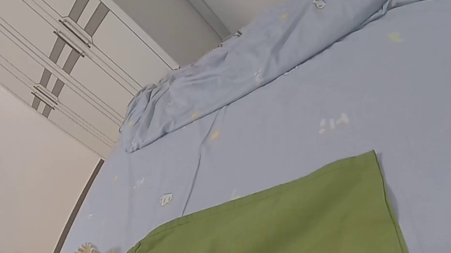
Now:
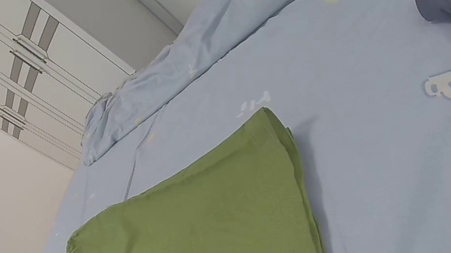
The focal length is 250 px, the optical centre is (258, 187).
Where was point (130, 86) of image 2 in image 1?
[184, 82]
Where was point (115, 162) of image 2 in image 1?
[168, 152]
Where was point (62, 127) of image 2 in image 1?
[95, 111]
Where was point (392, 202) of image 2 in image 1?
out of view
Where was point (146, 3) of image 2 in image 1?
[192, 1]
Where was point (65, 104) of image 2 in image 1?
[103, 90]
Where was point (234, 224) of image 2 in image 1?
[330, 218]
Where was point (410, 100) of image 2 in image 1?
out of view
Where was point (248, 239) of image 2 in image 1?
[344, 230]
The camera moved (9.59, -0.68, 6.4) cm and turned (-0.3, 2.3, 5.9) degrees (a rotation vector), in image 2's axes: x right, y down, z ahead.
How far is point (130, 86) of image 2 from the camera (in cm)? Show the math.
In image 1: (184, 82)
Lens distortion: too large to triangulate
Depth ≈ 71.4 cm
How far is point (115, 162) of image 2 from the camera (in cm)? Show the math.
In image 1: (168, 152)
Lens distortion: too large to triangulate
Depth ≈ 63.4 cm
